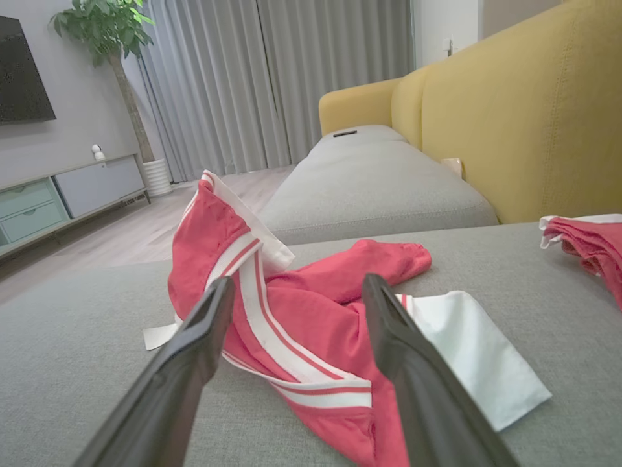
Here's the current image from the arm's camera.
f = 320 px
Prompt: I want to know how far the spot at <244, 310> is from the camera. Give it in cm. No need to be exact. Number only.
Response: 25

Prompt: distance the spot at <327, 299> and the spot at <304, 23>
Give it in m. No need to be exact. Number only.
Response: 3.98

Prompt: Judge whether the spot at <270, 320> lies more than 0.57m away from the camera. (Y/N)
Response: N

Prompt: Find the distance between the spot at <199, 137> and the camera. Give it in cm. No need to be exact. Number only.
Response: 407

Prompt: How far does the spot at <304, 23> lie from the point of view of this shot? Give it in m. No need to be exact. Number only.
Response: 3.52

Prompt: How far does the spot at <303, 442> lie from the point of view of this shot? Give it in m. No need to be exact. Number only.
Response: 0.19

